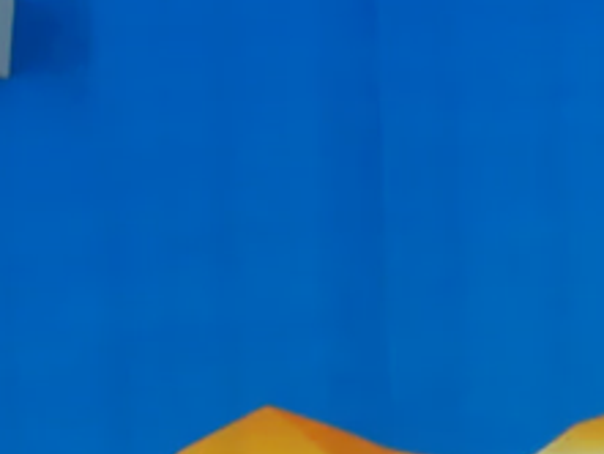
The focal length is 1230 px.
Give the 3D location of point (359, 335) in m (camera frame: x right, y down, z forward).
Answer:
(0.021, 0.039, 0.447)

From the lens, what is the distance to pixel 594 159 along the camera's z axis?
1.467 feet

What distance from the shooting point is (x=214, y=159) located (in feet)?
1.478

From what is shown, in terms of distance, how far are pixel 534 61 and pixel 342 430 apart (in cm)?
15.1

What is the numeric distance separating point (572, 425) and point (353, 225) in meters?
0.108

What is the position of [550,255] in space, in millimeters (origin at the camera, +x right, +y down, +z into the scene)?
(91, 10, 446)

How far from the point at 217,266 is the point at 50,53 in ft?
0.319

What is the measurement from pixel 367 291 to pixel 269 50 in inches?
3.70

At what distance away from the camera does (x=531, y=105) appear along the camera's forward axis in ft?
1.472

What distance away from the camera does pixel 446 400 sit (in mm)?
445

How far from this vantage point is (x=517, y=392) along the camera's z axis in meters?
0.444

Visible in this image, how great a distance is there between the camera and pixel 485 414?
44.4cm

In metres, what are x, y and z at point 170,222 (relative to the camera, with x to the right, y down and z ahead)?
(-0.048, -0.001, 0.450)

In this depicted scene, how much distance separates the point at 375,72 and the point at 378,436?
0.433ft

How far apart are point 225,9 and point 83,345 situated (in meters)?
0.132

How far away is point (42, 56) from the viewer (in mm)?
454

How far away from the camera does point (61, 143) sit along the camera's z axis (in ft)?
1.484

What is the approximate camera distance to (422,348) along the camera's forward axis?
446 millimetres
